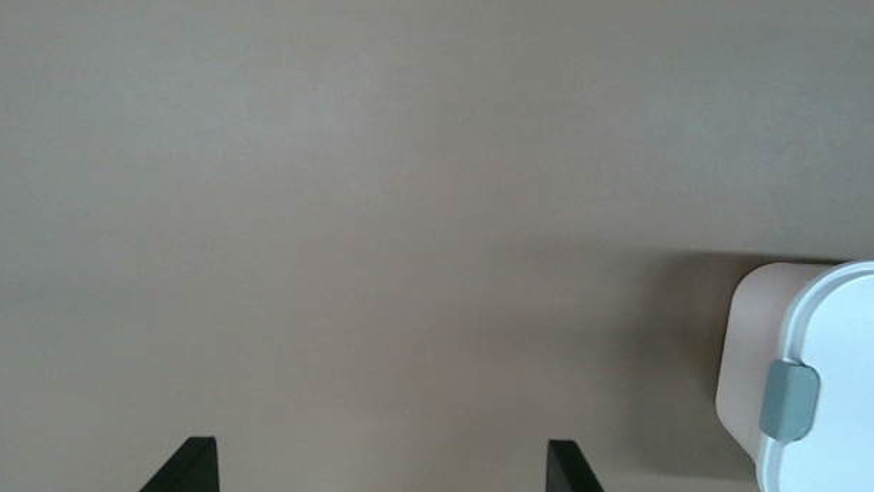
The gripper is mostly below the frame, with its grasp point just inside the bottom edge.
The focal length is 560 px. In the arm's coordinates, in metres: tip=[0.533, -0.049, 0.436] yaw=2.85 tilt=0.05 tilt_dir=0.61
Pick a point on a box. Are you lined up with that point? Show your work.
Box: at (811, 403)
Going straight down, the gripper lands at: (420, 263)
Gap right in the picture ≈ 0.318 m
Gap up in the picture ≈ -0.097 m
Picture right, in the arm's axes = (cos(yaw), sin(yaw)) = (cos(2.85), sin(2.85)) = (-0.958, 0.287)
Picture up, in the arm's axes = (-sin(yaw), cos(yaw)) = (-0.287, -0.958)
Move = gap right · picture right + gap up · picture up = 0.318 · (-0.958, 0.287) + (-0.097) · (-0.287, -0.958) = (-0.277, 0.184) m
Target = tip + move = (0.533, -0.049) + (-0.277, 0.184) = (0.256, 0.135) m
Length of the move = √((-0.277)² + 0.184²) = 0.333 m
Lined up (within 0.02 m)? 0.333 ≥ 0.02, so no
